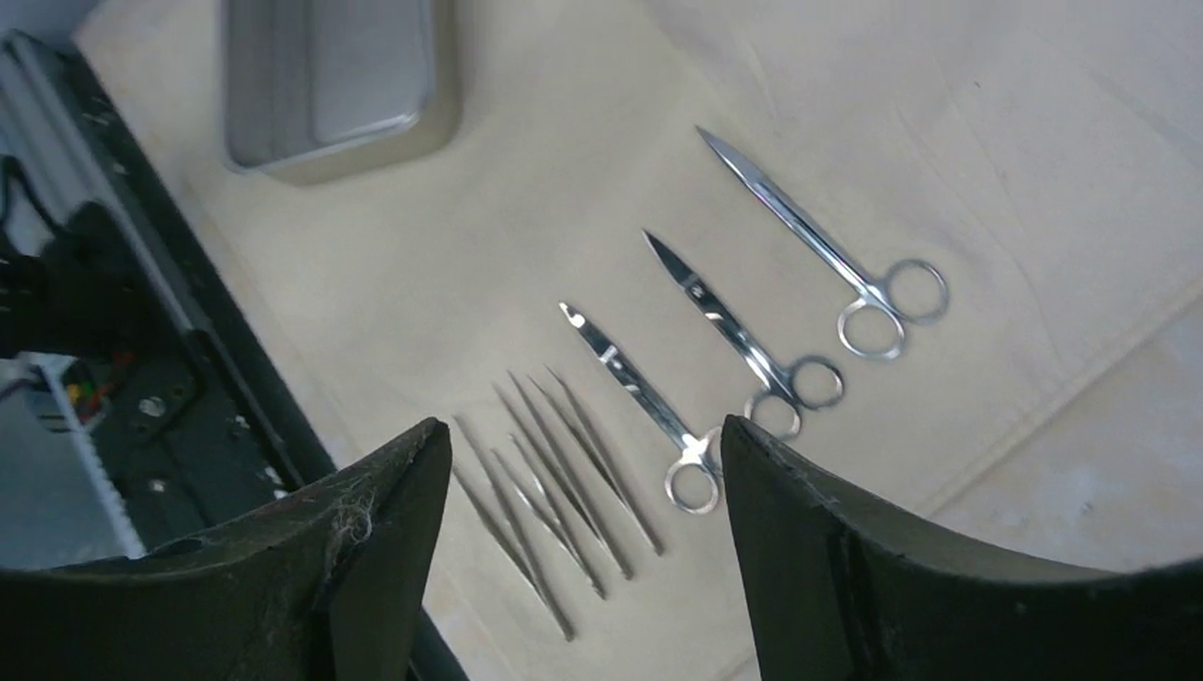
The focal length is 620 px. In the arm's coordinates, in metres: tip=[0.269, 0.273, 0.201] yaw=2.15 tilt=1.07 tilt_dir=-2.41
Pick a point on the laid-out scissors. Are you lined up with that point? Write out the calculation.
Laid-out scissors: at (695, 446)
Spot straight below the gripper: (685, 444)
Gap right in the picture ~ 0.004 m
Gap up in the picture ~ -0.001 m
Picture right, in the arm's axes = (cos(yaw), sin(yaw)) = (cos(2.15), sin(2.15)) = (-0.547, 0.837)
Picture up, in the arm's axes = (-sin(yaw), cos(yaw)) = (-0.837, -0.547)
Move = gap right * picture right + gap up * picture up = 0.004 * (-0.547, 0.837) + (-0.001) * (-0.837, -0.547) = (-0.001, 0.004) m
Goal = tip + move = (0.269, 0.273) + (-0.001, 0.004) = (0.268, 0.277) m
Length of the move = sqrt((-0.001)**2 + 0.004**2) = 0.004 m
Lined up (within 0.02 m)? 0.004 < 0.02, so yes
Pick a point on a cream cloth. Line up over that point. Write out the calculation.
Cream cloth: at (975, 131)
Spot straight below the gripper: (685, 444)
Gap right in the picture ~ 0.148 m
Gap up in the picture ~ 0.152 m
Picture right, in the arm's axes = (cos(yaw), sin(yaw)) = (cos(2.15), sin(2.15)) = (-0.547, 0.837)
Picture up, in the arm's axes = (-sin(yaw), cos(yaw)) = (-0.837, -0.547)
Move = gap right * picture right + gap up * picture up = 0.148 * (-0.547, 0.837) + 0.152 * (-0.837, -0.547) = (-0.208, 0.041) m
Goal = tip + move = (0.269, 0.273) + (-0.208, 0.041) = (0.061, 0.314) m
Length of the move = sqrt((-0.208)**2 + 0.041**2) = 0.212 m
Lined up before the move (within 0.02 m)? 0.212 >= 0.02, so no
